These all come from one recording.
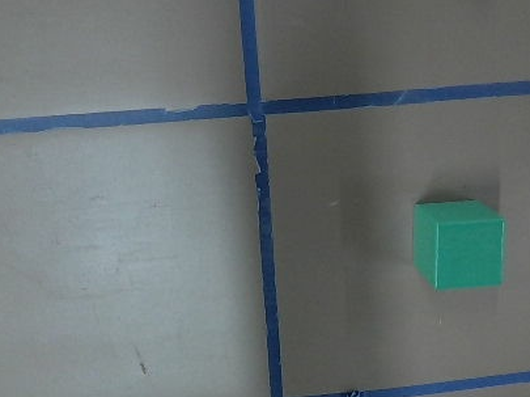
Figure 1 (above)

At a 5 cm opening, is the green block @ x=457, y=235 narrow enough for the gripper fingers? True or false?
False.
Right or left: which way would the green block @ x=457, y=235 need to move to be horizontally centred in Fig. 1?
Left.
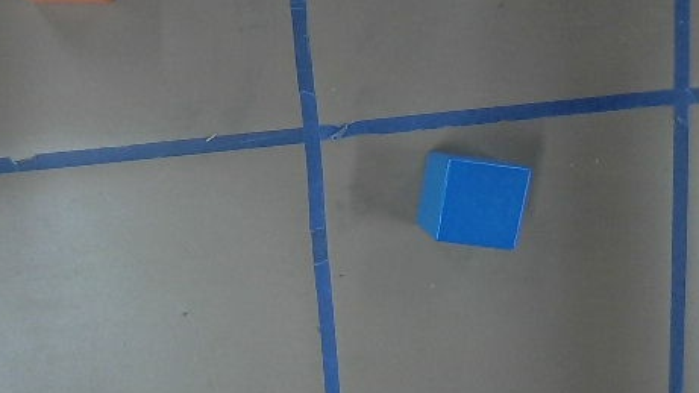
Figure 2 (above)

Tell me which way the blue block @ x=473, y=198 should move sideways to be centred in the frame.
Left.
